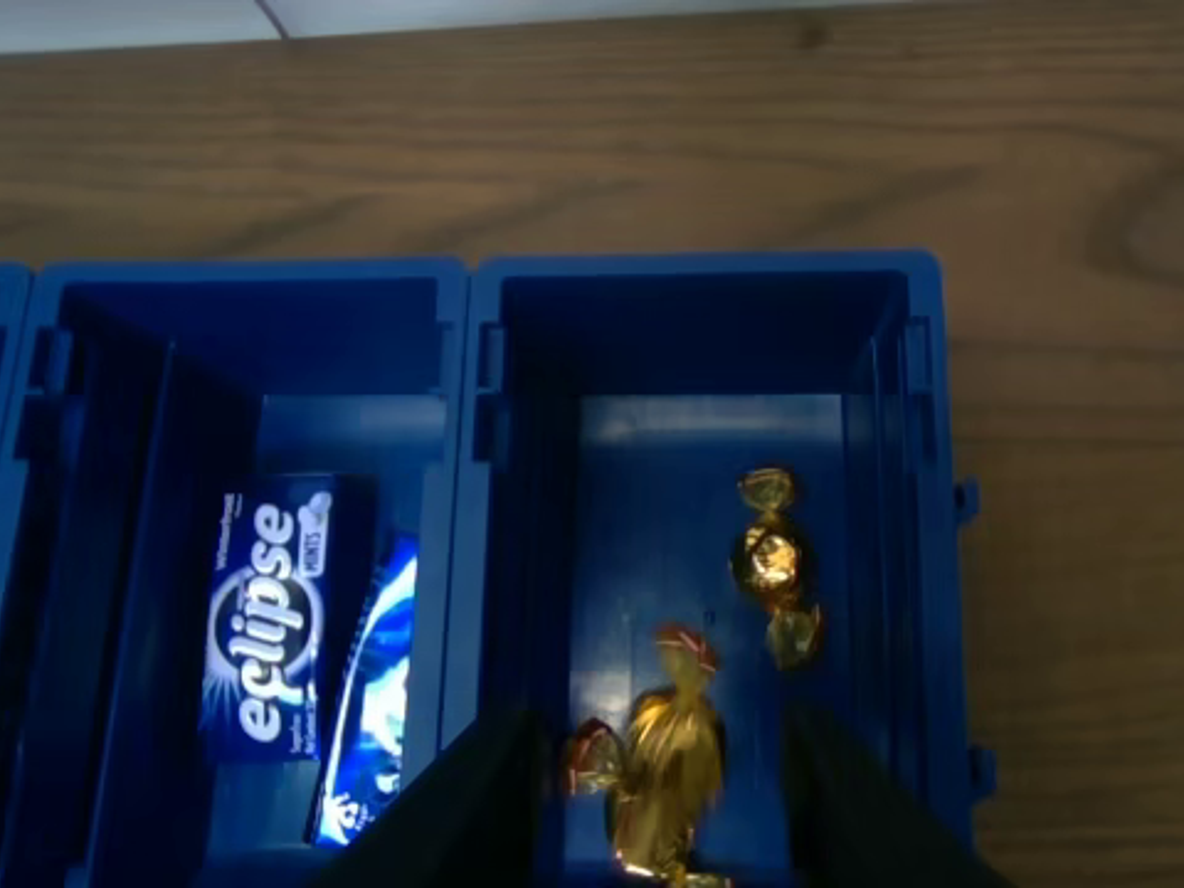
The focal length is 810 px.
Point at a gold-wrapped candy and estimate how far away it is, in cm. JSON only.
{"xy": [770, 556], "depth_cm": 22.6}
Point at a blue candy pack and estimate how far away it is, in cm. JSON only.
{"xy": [361, 785], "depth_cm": 20.1}
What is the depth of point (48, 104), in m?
0.287
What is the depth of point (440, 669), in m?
0.154
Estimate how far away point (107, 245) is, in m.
0.273
